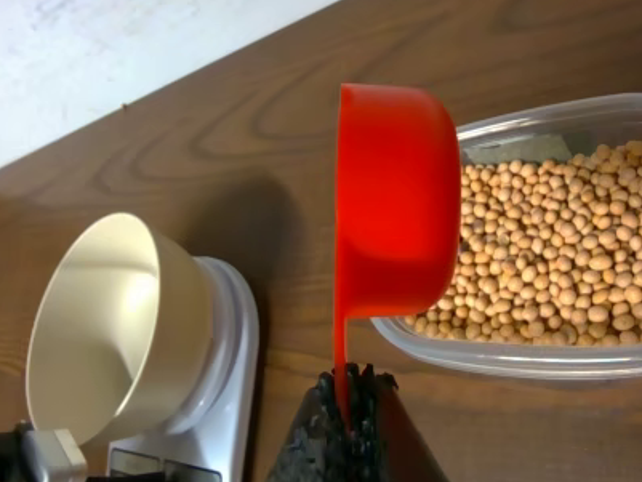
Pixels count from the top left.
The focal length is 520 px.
is the surface at (617, 369) more distant from the lens than the surface at (572, 92) Answer: Nope.
Give an estimate of the distance between the surface at (319, 52) and the surface at (16, 463). Answer: Roughly 38.3 cm in a straight line.
So how far away from us is the surface at (319, 52) in this picture? Answer: Depth: 47.0 cm.
